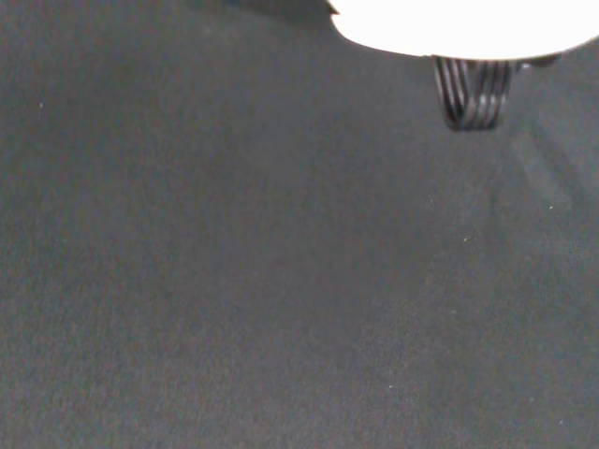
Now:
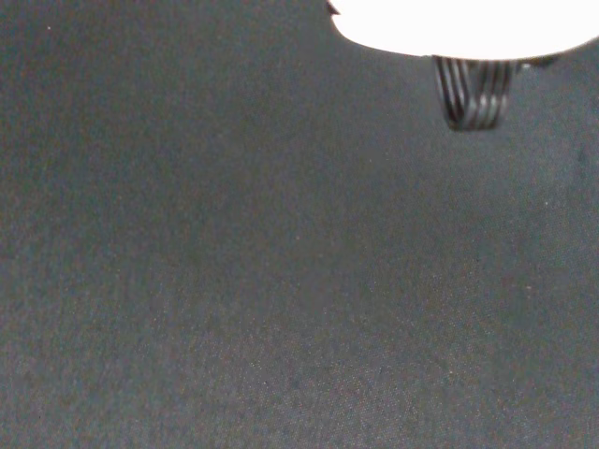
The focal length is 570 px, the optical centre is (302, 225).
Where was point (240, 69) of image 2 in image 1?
[204, 133]
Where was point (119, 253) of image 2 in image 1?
[102, 291]
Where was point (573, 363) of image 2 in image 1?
[495, 376]
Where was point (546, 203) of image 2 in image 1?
[465, 239]
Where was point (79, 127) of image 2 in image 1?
[67, 185]
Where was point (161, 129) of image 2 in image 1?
[137, 185]
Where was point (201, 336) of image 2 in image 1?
[173, 361]
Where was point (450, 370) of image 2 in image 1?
[390, 385]
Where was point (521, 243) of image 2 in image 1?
[446, 273]
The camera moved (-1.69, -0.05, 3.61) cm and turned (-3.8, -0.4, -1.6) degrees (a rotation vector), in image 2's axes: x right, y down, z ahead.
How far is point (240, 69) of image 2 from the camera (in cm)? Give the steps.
In image 1: (204, 133)
Lens distortion: small
Without the rotation = (204, 133) rotated by (3.8, 0.4, 1.6) degrees = (210, 91)
Parallax in x = 210 − 240 = -30 px
Pixels from centre = 210 − 302 = -92 px
Depth = (focal length × move right − pixels from centre × move ahead) / parallax = (570 × (-1.69) − (-92) × 3.61) / (-30) = (-963.3 − (-332.12)) / (-30) = -631.18 / (-30) = 21.0 cm
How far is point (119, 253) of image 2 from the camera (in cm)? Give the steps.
In image 1: (102, 291)
Lens distortion: small
Without the rotation = (102, 291) rotated by (3.8, 0.4, 1.6) degrees = (106, 247)
Parallax in x = 106 − 119 = -13 px
Pixels from centre = 106 − 302 = -196 px
Depth = (focal length × move right − pixels from centre × move ahead) / parallax = (570 × (-1.69) − (-196) × 3.61) / (-13) = (-963.3 − (-707.56)) / (-13) = -255.74 / (-13) = 19.7 cm
